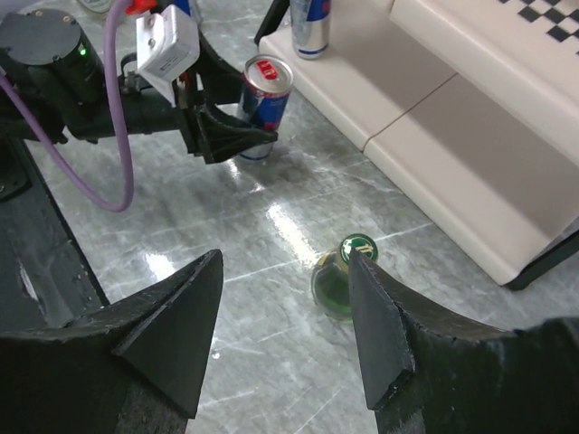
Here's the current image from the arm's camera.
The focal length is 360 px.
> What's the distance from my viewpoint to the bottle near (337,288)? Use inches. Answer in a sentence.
The camera is separated from the bottle near (337,288) by 11 inches.
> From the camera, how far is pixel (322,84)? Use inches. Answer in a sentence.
Pixel (322,84) has a depth from the camera of 19 inches.
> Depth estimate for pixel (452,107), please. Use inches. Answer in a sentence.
Looking through the camera, pixel (452,107) is about 18 inches away.
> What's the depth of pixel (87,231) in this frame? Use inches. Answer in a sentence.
Pixel (87,231) is at a depth of 18 inches.
